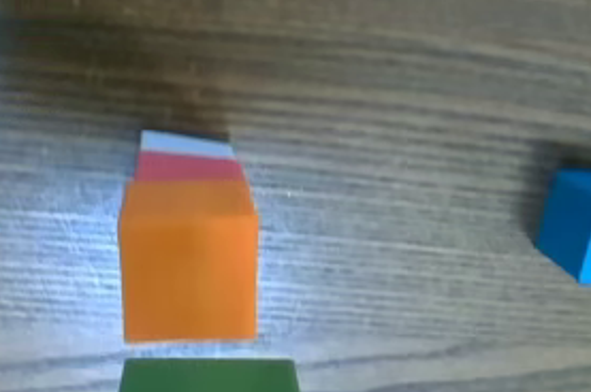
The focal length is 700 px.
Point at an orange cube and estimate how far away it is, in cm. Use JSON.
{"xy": [190, 220], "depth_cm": 12.7}
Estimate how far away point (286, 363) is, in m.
0.105
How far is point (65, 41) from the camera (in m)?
0.189
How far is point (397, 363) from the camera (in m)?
0.229
